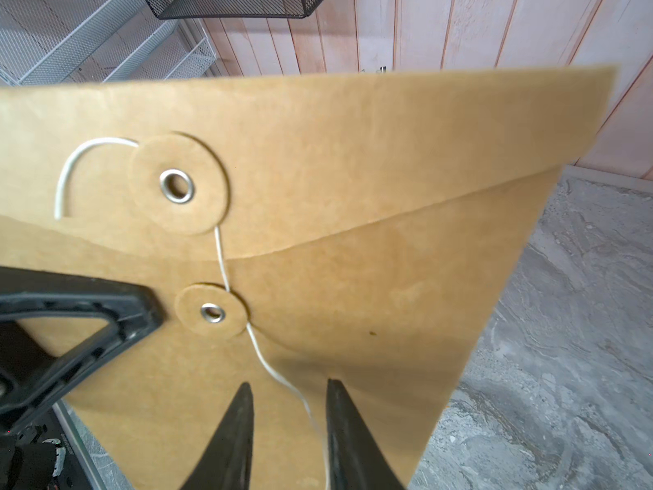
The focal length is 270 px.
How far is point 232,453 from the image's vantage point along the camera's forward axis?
0.209ft

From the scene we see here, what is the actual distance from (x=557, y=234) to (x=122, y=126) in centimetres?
50.0

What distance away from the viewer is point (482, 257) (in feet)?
0.239

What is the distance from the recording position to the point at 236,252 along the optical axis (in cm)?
7.3

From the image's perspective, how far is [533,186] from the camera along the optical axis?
0.206 feet

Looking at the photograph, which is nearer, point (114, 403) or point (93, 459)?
point (114, 403)

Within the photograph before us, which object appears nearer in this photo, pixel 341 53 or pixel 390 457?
pixel 390 457

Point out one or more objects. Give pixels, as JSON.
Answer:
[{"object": "string", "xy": [256, 344]}]

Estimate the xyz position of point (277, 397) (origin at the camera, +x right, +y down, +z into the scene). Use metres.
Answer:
(-0.020, 0.056, 0.106)

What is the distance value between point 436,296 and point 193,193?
6.9 centimetres

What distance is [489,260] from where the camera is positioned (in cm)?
7.3

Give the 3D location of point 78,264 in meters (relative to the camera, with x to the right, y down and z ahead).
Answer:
(-0.075, 0.006, 0.073)

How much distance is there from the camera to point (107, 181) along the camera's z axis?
62mm

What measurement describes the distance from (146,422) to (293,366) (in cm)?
8.6

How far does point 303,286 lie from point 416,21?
50.1 cm

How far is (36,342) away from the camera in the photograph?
0.088 m

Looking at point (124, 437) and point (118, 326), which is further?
point (124, 437)

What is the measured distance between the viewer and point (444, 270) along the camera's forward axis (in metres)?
0.075
